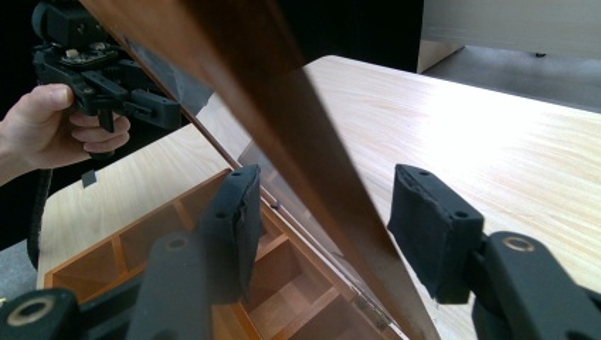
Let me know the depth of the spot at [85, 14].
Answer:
The depth is 26.3 cm.
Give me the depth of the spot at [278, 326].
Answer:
It's about 24.4 cm away.
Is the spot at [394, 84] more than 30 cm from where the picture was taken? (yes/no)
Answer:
yes
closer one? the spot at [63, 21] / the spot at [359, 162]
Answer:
Pretty sure it's the spot at [63, 21].
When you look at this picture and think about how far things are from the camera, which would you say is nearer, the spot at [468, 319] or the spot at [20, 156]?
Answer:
It's the spot at [468, 319].
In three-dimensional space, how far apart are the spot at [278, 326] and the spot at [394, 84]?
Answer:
Looks like 42.0 cm.
